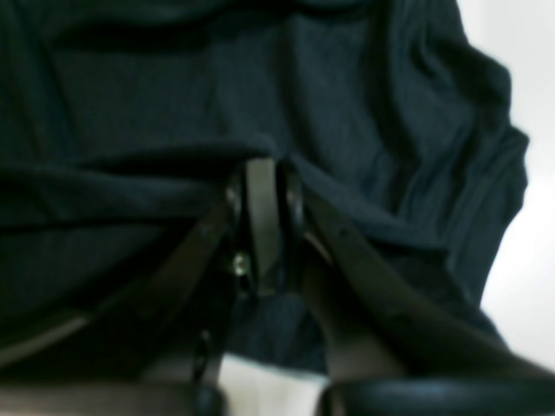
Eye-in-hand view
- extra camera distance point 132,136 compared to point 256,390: 2 centimetres.
